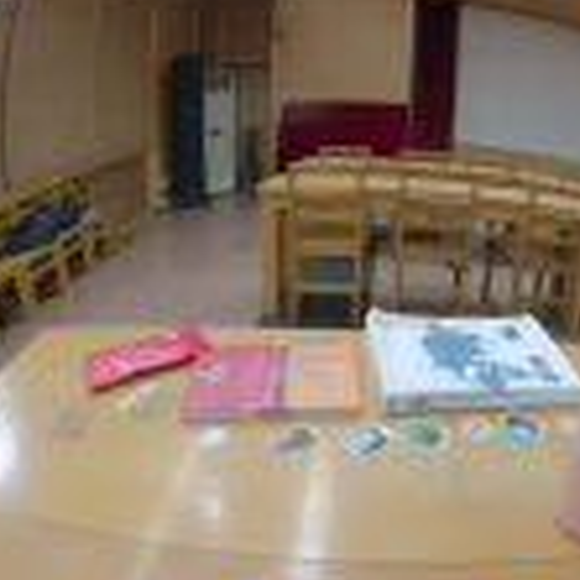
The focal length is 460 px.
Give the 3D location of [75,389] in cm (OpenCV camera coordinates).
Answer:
(-33.7, 13.2, 64.1)

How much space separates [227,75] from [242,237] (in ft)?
10.757

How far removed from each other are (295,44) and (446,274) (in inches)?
160.61

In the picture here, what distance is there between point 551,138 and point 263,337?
6724 millimetres

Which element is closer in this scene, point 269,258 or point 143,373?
point 143,373

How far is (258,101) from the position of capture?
6475 millimetres

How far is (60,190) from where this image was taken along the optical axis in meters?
3.979

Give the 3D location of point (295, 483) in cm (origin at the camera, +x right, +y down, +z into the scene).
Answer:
(0.0, 19.6, 43.9)

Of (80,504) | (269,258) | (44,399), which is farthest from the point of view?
(269,258)

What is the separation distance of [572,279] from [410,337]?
6.884 ft

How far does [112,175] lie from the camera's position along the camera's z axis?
192.83 inches

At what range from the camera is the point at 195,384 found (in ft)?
1.970

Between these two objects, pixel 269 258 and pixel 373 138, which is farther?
pixel 373 138

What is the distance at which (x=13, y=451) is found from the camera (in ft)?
1.666

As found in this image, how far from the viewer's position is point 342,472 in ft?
1.469

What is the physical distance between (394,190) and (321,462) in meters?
1.834

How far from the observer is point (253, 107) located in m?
6.517

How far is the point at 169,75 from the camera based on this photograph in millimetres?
5516

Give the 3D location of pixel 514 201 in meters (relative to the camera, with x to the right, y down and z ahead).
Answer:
(1.050, -0.476, 2.007)

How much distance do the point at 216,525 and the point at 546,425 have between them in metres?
0.411

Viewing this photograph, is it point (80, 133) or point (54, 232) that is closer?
point (54, 232)

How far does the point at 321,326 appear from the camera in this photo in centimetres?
234.0

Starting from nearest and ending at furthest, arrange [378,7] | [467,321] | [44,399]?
1. [44,399]
2. [467,321]
3. [378,7]
